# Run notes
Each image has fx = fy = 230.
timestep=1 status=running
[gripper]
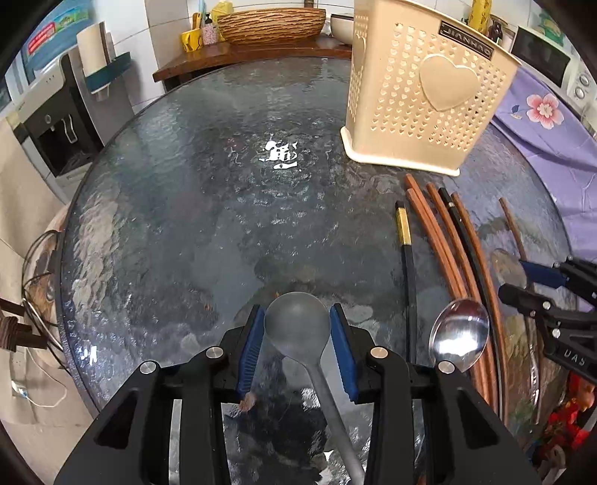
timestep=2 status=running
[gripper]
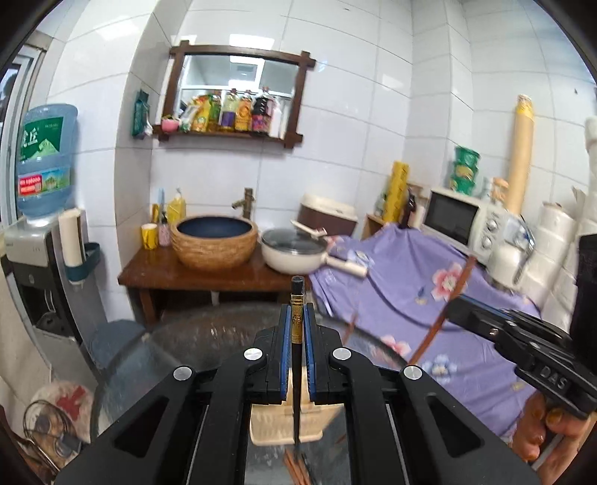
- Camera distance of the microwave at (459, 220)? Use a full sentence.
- The distance between the lens and the microwave at (459, 220) is 0.832 m.
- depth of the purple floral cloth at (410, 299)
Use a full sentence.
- The camera's distance to the purple floral cloth at (410, 299) comes out to 0.846 m.
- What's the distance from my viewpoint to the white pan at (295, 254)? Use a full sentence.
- Measured from the camera, the white pan at (295, 254) is 0.855 m away.
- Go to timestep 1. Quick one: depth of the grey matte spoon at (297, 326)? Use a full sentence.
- The z-distance from the camera to the grey matte spoon at (297, 326) is 0.121 m.
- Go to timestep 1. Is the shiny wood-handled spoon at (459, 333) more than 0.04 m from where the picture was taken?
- Yes
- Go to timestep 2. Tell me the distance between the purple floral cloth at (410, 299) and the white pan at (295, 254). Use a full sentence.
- As the crow flies, the purple floral cloth at (410, 299) to the white pan at (295, 254) is 0.507 m.
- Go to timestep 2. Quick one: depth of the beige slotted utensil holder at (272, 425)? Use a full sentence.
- The beige slotted utensil holder at (272, 425) has a depth from the camera of 0.266 m.
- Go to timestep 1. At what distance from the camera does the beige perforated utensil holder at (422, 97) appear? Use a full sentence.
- The estimated depth of the beige perforated utensil holder at (422, 97) from the camera is 0.128 m.
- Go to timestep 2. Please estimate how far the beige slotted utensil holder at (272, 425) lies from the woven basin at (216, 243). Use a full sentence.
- The 3D distance between the beige slotted utensil holder at (272, 425) and the woven basin at (216, 243) comes to 0.641 m.
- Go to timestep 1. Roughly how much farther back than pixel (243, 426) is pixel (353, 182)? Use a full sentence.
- Depth-wise, pixel (353, 182) exceeds pixel (243, 426) by 0.087 m.
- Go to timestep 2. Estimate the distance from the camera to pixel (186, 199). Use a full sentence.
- Measured from the camera, pixel (186, 199) is 1.072 m away.
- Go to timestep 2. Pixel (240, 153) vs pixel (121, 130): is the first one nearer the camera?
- No
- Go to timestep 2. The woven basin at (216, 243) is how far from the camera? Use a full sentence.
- The camera is separated from the woven basin at (216, 243) by 0.781 m.
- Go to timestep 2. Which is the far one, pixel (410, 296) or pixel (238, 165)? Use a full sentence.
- Between pixel (238, 165) and pixel (410, 296), the one that lies farther from the camera is pixel (238, 165).
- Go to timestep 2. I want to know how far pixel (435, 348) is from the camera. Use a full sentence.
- Pixel (435, 348) sits 0.670 m from the camera.
